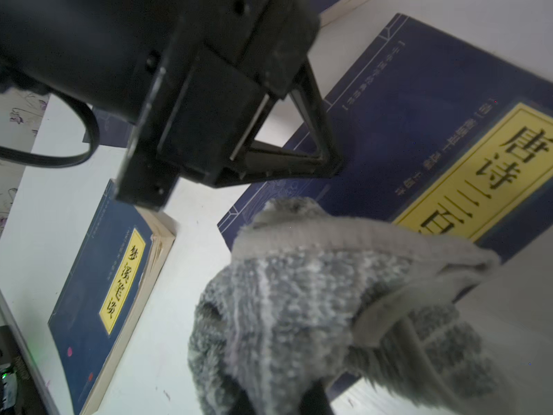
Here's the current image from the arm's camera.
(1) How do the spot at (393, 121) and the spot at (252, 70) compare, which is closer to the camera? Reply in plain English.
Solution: That's the spot at (252, 70).
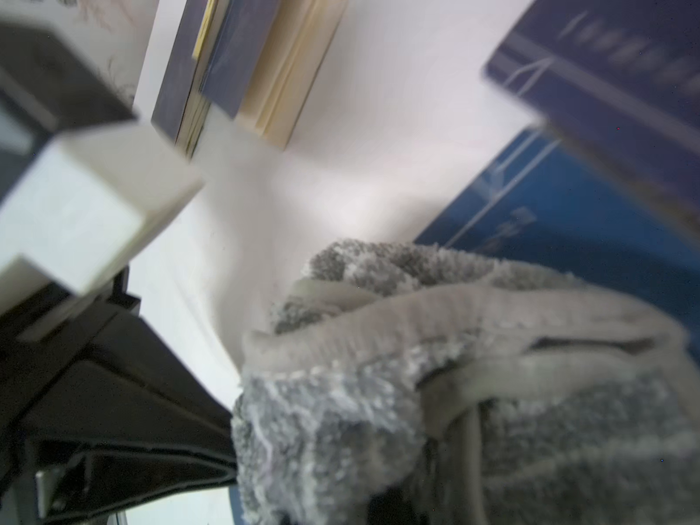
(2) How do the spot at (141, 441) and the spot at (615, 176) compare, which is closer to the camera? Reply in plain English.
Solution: That's the spot at (615, 176).
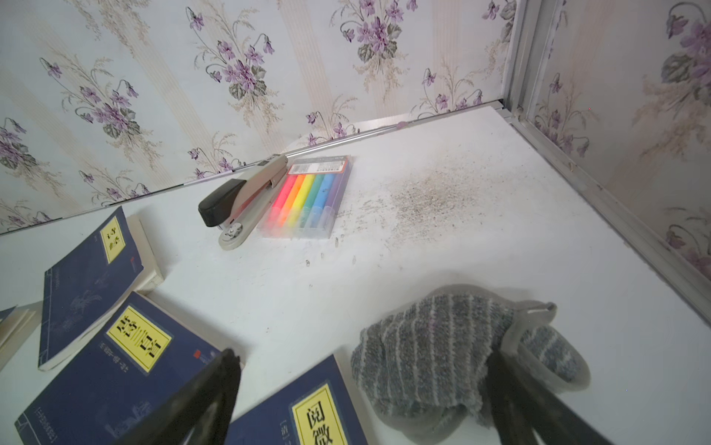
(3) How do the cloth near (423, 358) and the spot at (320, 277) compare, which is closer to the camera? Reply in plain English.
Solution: That's the cloth near (423, 358).
